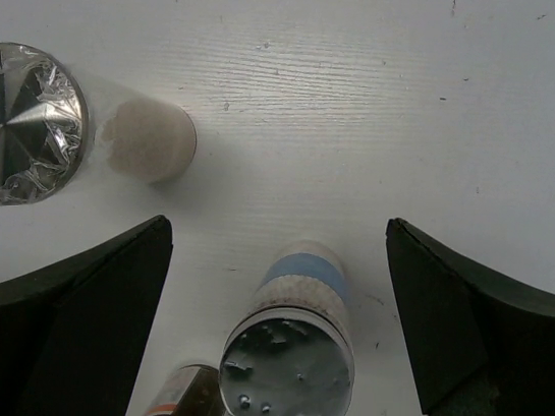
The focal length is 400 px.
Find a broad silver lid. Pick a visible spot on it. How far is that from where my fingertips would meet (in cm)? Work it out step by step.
Where the fingertips would meet: at (278, 225), depth ≈ 14.9 cm
Broad silver lid: at (26, 103), depth ≈ 16.3 cm
Forward = object depth - fingertip depth = 16.3 - 14.9 = 1.4 cm
Right of the fingertips ≈ -10.5 cm
Down from the fingertips ≈ -4.9 cm
Total distance = √(forward² + right² + down²) = √(1.4² + (-10.5)² + (-4.9)²) = 11.7 cm
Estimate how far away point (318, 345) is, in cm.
16.3
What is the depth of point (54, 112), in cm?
16.4
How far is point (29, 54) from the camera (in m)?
0.164
